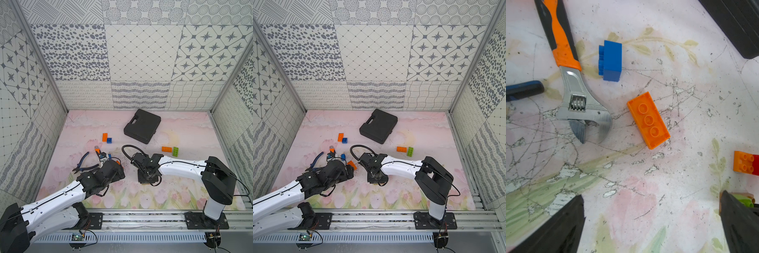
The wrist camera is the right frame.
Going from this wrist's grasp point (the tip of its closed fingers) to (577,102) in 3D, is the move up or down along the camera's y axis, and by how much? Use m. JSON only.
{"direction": "up", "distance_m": 0.073}

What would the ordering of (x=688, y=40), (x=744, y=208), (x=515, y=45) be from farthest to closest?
1. (x=688, y=40)
2. (x=515, y=45)
3. (x=744, y=208)

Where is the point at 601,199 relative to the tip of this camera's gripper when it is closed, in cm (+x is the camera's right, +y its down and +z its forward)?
(-4.8, 3.0, 7.7)

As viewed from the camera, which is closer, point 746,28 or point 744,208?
point 744,208

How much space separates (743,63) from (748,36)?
0.160 feet

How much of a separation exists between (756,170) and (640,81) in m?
0.23

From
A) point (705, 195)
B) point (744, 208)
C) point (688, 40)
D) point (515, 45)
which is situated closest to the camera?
point (744, 208)

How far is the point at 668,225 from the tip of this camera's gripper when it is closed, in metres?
0.12

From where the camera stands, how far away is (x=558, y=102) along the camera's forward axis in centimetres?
17.3

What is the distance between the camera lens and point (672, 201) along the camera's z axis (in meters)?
0.19

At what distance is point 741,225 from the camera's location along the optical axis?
69 mm

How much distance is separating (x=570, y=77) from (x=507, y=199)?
0.13 meters

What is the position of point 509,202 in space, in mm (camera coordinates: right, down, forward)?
(-115, 68, 157)

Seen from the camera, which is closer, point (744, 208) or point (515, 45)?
point (744, 208)

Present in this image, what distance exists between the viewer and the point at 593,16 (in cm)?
19.1

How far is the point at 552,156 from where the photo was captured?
16.7 centimetres

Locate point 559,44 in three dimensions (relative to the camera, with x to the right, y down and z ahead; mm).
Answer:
(-78, -84, 166)

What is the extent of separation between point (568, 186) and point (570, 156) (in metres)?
0.03

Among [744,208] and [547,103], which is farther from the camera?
[547,103]

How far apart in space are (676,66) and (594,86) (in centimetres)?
12.4

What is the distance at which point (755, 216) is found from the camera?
64 mm

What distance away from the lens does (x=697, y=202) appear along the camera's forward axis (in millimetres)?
197

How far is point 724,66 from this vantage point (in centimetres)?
23.3

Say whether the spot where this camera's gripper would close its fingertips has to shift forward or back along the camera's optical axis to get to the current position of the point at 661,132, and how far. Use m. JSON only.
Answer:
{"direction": "forward", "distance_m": 0.086}

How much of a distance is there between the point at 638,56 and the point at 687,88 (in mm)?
87

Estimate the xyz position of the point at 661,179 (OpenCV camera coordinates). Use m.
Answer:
(0.040, 0.067, 0.190)

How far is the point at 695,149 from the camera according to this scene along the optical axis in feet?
0.67
